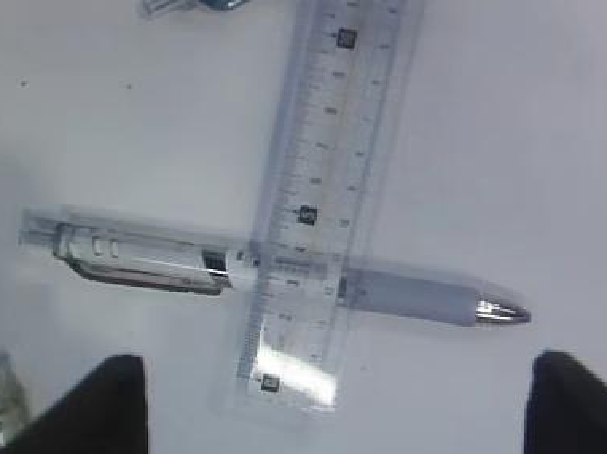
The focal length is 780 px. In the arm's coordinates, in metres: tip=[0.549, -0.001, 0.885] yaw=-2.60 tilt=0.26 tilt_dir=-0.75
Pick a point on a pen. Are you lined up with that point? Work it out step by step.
Pen: at (104, 254)
Spot straight below the gripper: (359, 272)
Error right in the picture ≈ -0.073 m
Error up in the picture ≈ 0.005 m
Picture right, in the arm's axes = (cos(yaw), sin(yaw)) = (cos(-2.60), sin(-2.60)) = (-0.857, -0.516)
Picture up, in the arm's axes = (-sin(yaw), cos(yaw)) = (0.516, -0.857)
Move = error right × picture right + error up × picture up = -0.073 × (-0.857, -0.516) + 0.005 × (0.516, -0.857) = (0.065, 0.033) m
Target = tip + move = (0.549, -0.001) + (0.065, 0.033) = (0.614, 0.032) m
Distance to move = √(0.065² + 0.033²) = 0.073 m
Lined up (within 0.02 m)? 0.073 ≥ 0.02, so no
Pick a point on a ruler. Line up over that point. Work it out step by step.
Ruler: at (351, 61)
Spot straight below the gripper: (359, 272)
Error right in the picture ≈ -0.003 m
Error up in the picture ≈ 0.059 m
Picture right, in the arm's axes = (cos(yaw), sin(yaw)) = (cos(-2.60), sin(-2.60)) = (-0.857, -0.516)
Picture up, in the arm's axes = (-sin(yaw), cos(yaw)) = (0.516, -0.857)
Move = error right × picture right + error up × picture up = -0.003 × (-0.857, -0.516) + 0.059 × (0.516, -0.857) = (0.033, -0.049) m
Target = tip + move = (0.549, -0.001) + (0.033, -0.049) = (0.582, -0.050) m
Distance to move = √(0.033² + (-0.049)²) = 0.059 m
Lined up already (within 0.02 m)? 0.059 ≥ 0.02, so no
